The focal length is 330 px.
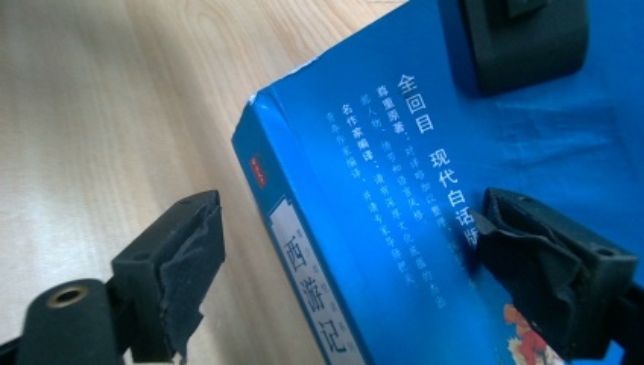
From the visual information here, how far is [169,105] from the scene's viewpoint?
18.0 cm

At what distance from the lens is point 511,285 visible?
0.079m

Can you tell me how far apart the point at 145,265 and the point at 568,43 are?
0.337ft

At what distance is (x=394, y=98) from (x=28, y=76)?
0.183 meters

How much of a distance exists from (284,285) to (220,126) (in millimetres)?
93

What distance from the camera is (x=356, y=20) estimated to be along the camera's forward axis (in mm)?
290

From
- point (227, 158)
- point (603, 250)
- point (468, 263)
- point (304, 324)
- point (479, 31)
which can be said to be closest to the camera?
point (603, 250)

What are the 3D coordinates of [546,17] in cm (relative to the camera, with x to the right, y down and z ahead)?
(5.4, -4.0, 7.9)

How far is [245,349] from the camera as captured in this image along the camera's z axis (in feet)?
0.413

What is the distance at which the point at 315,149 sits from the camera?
0.402ft

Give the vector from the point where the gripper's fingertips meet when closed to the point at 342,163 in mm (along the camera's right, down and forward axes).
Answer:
(-1, -13, 8)

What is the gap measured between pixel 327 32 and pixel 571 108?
0.208 meters

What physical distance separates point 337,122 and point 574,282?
8.3cm

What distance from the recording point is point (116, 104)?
0.171 meters

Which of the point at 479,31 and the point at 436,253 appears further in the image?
the point at 436,253

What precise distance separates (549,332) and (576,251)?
18mm

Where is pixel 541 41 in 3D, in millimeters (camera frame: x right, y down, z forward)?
(51, -33, 77)

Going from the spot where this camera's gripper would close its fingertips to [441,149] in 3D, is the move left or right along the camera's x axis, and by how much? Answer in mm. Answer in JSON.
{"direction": "right", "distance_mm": 32}

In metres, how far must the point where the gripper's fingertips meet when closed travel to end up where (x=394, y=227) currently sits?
0.019

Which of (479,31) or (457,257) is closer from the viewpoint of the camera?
(479,31)

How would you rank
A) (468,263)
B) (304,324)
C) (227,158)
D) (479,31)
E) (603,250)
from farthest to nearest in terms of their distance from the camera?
(227,158) → (304,324) → (468,263) → (479,31) → (603,250)

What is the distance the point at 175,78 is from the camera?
7.59 inches

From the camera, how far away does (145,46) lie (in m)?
0.200

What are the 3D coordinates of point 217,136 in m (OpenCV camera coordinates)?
(-0.056, -0.025, 0.178)

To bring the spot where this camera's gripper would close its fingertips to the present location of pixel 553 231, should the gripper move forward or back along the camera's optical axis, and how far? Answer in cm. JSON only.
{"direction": "back", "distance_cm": 4.4}

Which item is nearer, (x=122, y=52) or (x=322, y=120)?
(x=322, y=120)

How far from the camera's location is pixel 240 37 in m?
0.231
